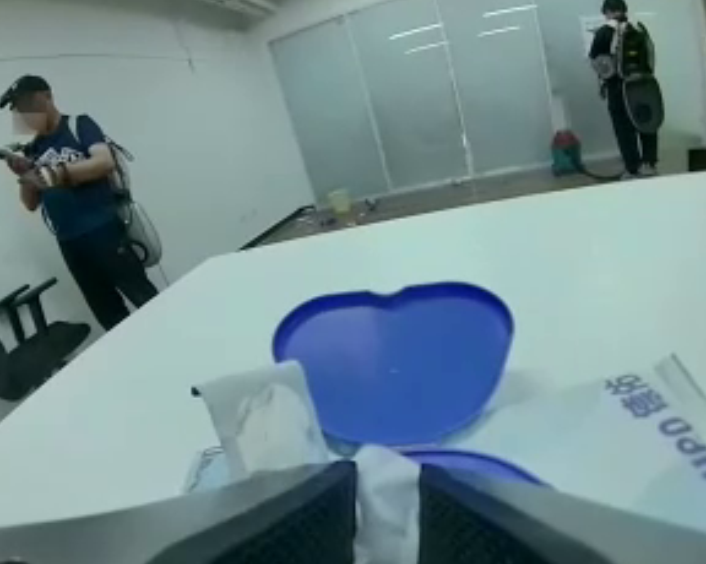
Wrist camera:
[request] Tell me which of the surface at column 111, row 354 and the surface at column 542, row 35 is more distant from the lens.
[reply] the surface at column 542, row 35
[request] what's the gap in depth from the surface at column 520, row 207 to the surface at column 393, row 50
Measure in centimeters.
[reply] 361 cm
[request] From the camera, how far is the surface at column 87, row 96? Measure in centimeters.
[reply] 243 cm
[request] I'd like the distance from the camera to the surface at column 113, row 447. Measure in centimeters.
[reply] 22 cm
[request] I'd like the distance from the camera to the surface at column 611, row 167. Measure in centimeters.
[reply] 334 cm
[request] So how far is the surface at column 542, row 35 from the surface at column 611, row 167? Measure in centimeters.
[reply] 172 cm
